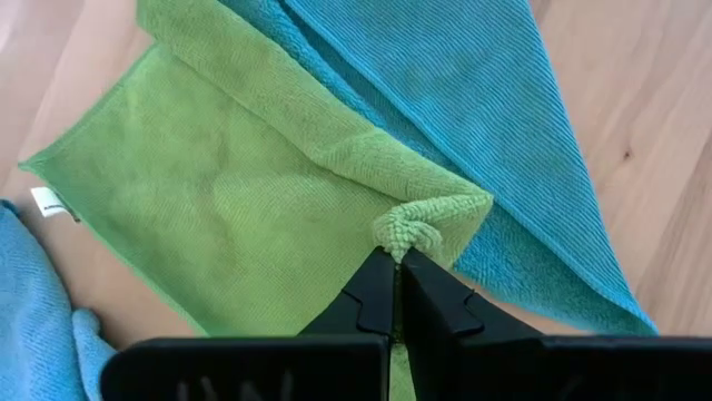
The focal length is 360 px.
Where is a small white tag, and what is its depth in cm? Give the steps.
Location: (48, 202)
Edges: (42, 187), (55, 214)
Apparent span = sqrt((55 - 42)^2 + (214 - 187)^2) = 30 px
Real span ≈ 2.0 cm
Distance from the camera = focal length * real span / apparent span = 360 * 2.0 / 30 = 24.0 cm
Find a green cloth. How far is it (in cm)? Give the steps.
Location: (238, 185)
Edges: (172, 306), (325, 89)
Apparent span = sqrt((325 - 172)^2 + (306 - 89)^2) = 266 px
Real span ≈ 15.4 cm
Distance from the camera = focal length * real span / apparent span = 360 * 15.4 / 266 = 20.8 cm
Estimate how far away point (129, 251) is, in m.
0.219
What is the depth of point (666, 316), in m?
0.174
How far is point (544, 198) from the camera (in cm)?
17.9
